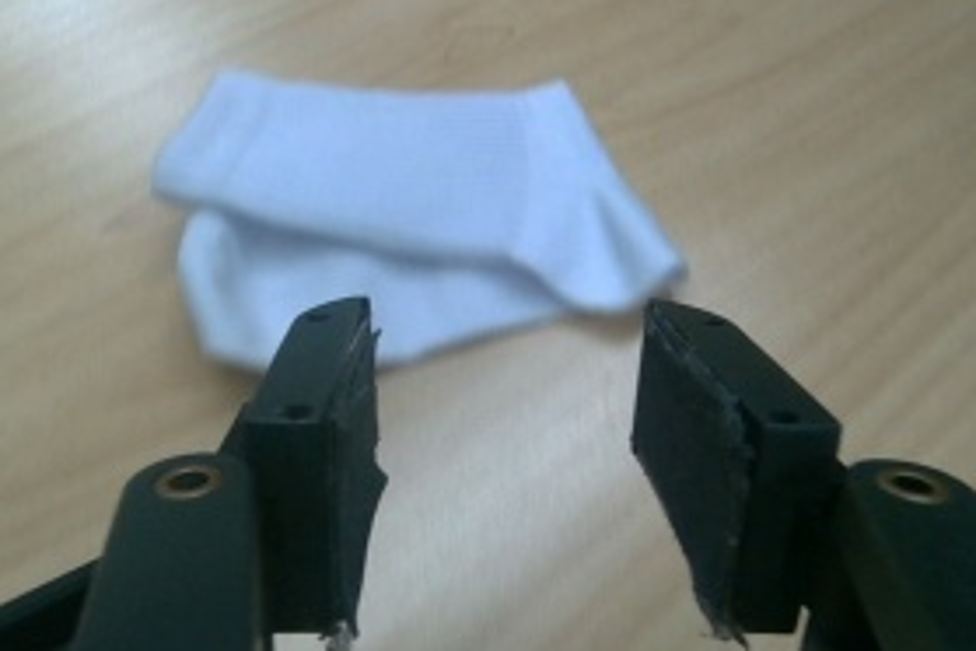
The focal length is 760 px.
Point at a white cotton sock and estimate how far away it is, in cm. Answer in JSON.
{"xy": [439, 180], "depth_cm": 22.6}
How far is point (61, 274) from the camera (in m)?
0.216
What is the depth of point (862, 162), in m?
0.253
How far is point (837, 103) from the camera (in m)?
0.267
